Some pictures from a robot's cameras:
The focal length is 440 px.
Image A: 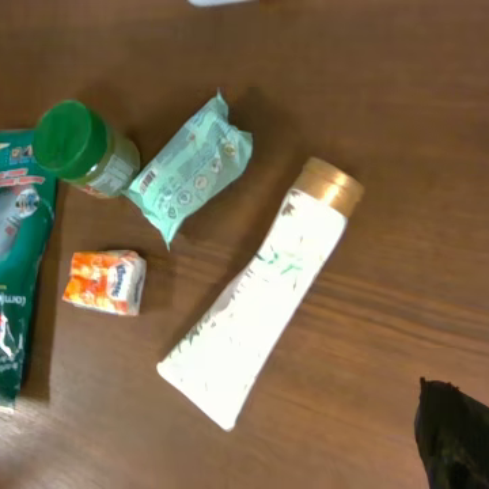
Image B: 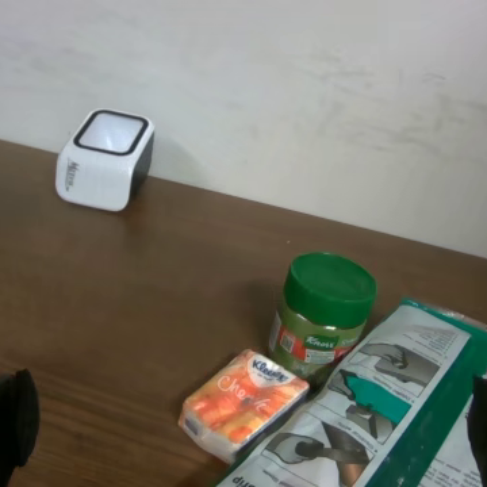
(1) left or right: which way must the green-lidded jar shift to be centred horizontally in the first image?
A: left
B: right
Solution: B
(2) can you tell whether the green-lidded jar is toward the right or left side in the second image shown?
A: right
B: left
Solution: A
